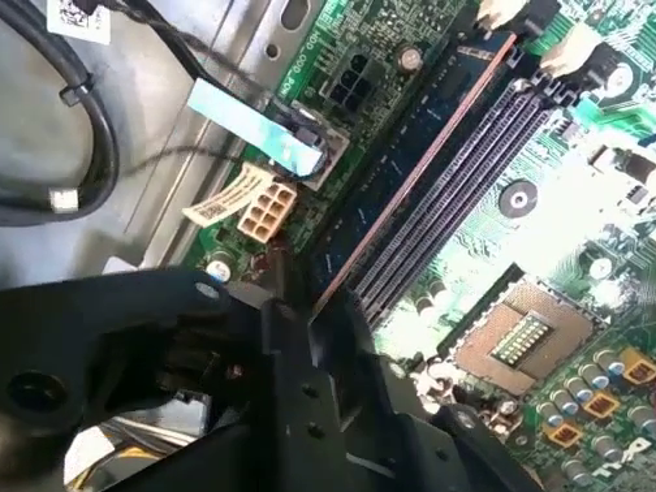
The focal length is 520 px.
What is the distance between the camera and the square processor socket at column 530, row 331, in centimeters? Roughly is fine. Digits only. 18
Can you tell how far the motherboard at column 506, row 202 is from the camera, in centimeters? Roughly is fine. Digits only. 16
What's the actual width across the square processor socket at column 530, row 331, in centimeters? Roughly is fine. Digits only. 4
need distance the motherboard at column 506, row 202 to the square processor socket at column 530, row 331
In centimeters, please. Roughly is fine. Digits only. 5
